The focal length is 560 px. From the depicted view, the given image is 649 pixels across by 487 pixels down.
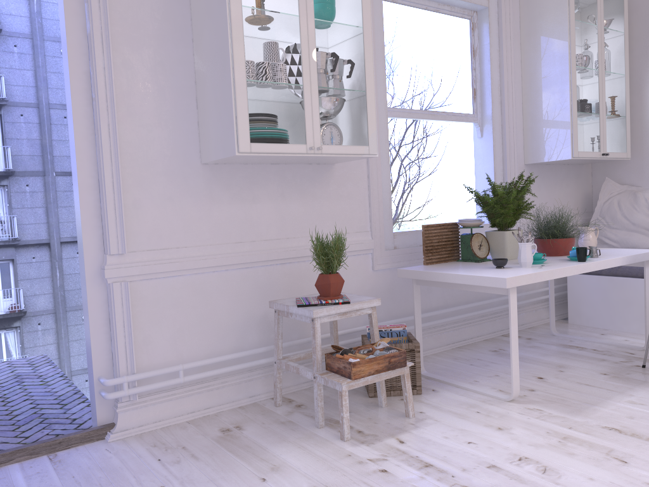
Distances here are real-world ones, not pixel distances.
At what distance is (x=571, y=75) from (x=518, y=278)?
2.04 meters

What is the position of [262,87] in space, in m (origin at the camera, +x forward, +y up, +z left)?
(2.53, 0.70, 0.28)

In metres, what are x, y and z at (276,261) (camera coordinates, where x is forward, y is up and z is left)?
(3.03, -0.10, 0.26)

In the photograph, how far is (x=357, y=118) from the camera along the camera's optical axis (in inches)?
112

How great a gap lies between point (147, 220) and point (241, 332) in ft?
2.48

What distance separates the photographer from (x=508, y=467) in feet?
6.77

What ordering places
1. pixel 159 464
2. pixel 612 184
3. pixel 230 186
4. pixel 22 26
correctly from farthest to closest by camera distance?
1. pixel 22 26
2. pixel 612 184
3. pixel 230 186
4. pixel 159 464

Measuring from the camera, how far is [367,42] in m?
2.88

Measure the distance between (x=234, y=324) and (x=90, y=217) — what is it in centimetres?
88

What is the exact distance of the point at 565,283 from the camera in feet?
14.9

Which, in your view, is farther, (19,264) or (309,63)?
(19,264)

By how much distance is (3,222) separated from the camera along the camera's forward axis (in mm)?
5214

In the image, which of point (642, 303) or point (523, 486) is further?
point (642, 303)

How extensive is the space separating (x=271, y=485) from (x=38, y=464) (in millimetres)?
1017

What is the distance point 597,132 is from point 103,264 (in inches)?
139

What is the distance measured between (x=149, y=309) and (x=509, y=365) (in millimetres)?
2065

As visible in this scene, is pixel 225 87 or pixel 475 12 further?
pixel 475 12

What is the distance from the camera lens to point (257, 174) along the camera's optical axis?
297 centimetres

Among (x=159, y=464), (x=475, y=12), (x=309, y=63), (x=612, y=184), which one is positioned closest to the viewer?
(x=159, y=464)

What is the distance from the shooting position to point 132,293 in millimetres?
2606

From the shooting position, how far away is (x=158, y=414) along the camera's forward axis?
2.67 m

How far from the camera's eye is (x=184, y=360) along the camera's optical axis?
9.05ft

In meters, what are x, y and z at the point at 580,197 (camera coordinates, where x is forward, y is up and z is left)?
(4.74, 0.39, -2.16)
